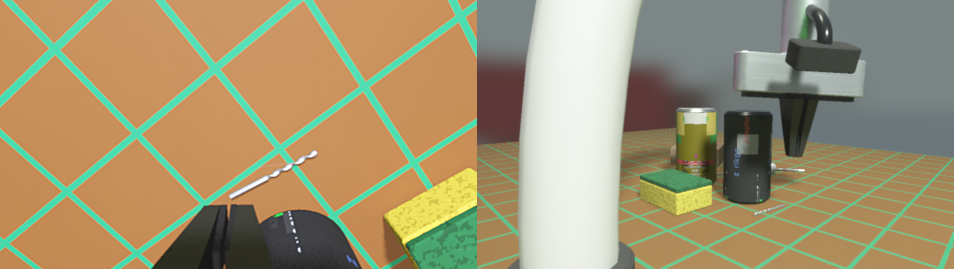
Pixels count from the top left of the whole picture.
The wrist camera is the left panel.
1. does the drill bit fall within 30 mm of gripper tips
no
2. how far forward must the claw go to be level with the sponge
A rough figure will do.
43 mm
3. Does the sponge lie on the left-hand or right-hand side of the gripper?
right
